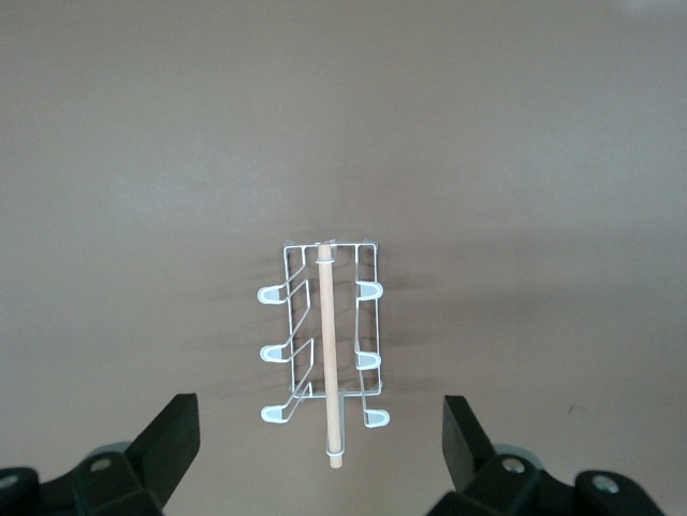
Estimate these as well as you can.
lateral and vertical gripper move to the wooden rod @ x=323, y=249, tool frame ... Left: 1.4 centimeters and up: 5.2 centimeters.
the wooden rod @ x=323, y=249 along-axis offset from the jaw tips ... 27.3 centimeters.
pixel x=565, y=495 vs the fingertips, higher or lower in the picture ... Lower.
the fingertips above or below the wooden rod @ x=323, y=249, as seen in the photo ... Below.
